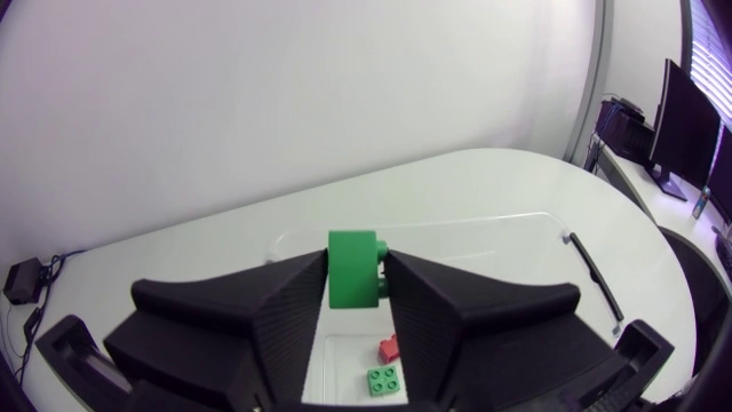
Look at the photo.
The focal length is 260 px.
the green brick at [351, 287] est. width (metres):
0.020
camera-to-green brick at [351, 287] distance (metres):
0.095
